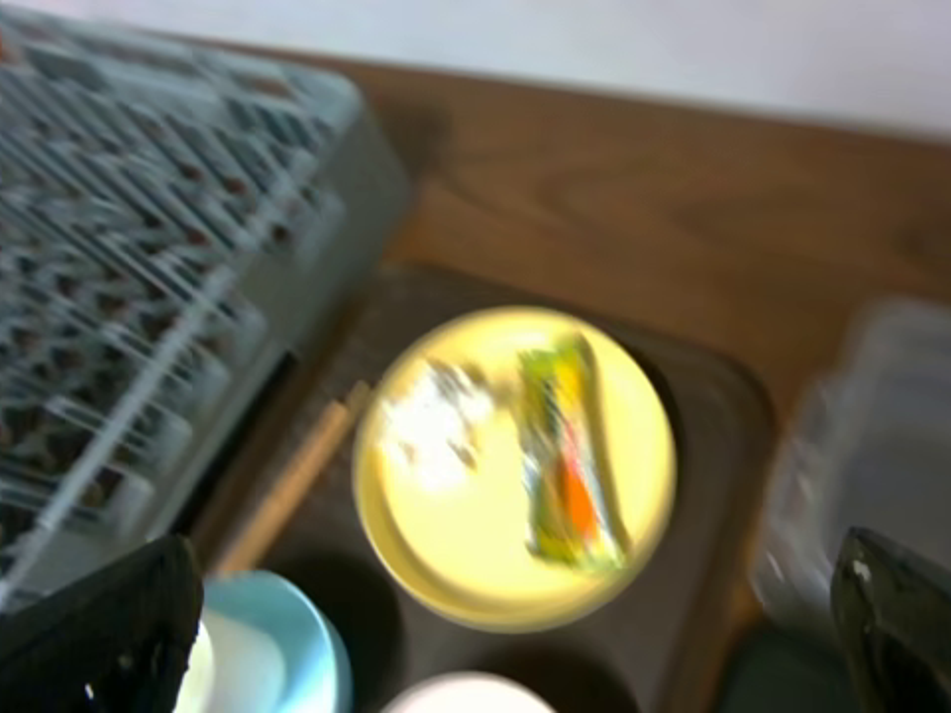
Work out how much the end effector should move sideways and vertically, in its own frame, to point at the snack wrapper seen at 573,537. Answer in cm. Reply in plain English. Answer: Aligning the claw with the snack wrapper seen at 573,537 in gripper coordinates takes 3.7 centimetres to the right and 16.8 centimetres down.
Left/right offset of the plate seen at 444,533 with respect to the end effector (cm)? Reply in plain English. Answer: Laterally, the plate seen at 444,533 lies away from the gripper tips by 3.6 centimetres to the left.
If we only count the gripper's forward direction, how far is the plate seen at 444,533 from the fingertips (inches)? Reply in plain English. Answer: Measured along the approach axis, the fingertips are short of the plate seen at 444,533 by 8.9 inches.
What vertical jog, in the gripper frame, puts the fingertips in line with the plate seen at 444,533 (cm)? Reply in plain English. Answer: For the arm to point straight at the plate seen at 444,533, its up/down shift in the gripper's own frame is 18.1 centimetres down.
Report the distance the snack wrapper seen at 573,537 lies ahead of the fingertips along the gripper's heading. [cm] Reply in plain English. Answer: In the gripper's forward direction, the gap from the tips to the snack wrapper seen at 573,537 measures 20.9 centimetres.
